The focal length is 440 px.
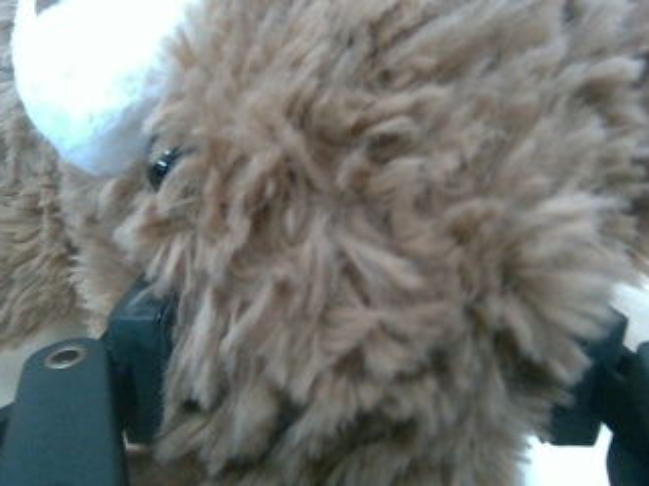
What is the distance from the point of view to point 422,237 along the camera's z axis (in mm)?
66

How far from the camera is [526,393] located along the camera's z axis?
0.235 feet

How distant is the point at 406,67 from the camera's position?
6.7 centimetres

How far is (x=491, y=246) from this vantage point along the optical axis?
66mm

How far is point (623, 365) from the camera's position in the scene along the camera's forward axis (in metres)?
0.070

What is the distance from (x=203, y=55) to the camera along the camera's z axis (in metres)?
0.073

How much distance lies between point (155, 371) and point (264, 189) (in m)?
0.034

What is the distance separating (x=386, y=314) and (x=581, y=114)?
41 mm

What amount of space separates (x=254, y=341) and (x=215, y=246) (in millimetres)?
16

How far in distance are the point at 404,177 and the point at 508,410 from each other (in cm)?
4.0

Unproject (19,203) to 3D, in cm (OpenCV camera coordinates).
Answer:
(-10.0, -1.3, 13.9)

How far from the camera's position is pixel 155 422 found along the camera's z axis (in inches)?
2.85

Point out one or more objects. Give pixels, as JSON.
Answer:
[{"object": "white muzzle", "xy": [88, 84]}]

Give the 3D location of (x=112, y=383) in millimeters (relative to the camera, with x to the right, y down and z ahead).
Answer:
(-30, 20, 61)

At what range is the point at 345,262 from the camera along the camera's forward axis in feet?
0.222
